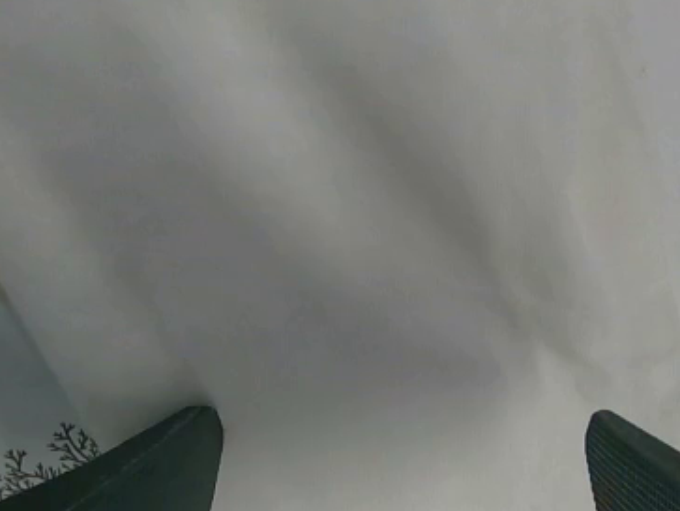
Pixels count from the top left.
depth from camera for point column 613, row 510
120mm
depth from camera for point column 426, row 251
152mm
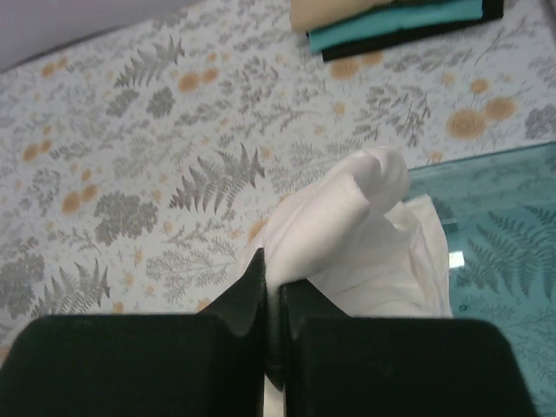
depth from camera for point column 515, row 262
342mm
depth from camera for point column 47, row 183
613mm
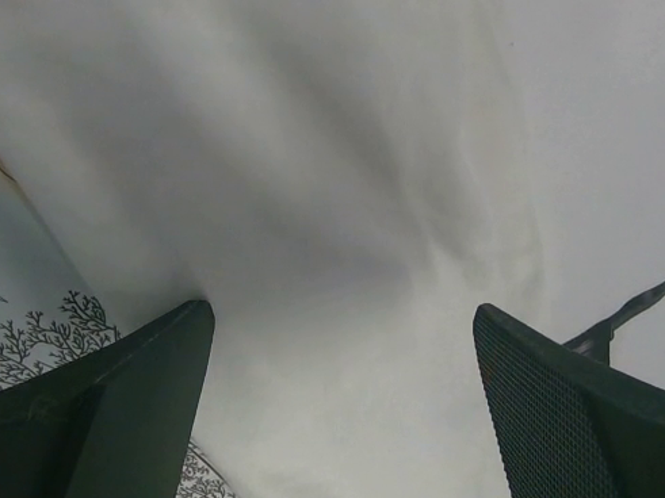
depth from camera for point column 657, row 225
195mm
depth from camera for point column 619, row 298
207mm
